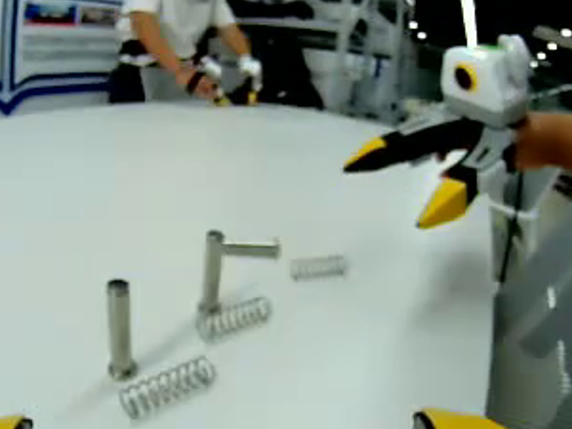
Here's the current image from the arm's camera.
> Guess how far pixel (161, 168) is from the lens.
roughly 58.9 centimetres
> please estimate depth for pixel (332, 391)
roughly 21.8 centimetres
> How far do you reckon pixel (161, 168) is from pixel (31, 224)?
roughly 26.5 centimetres
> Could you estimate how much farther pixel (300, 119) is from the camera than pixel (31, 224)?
roughly 109.6 centimetres
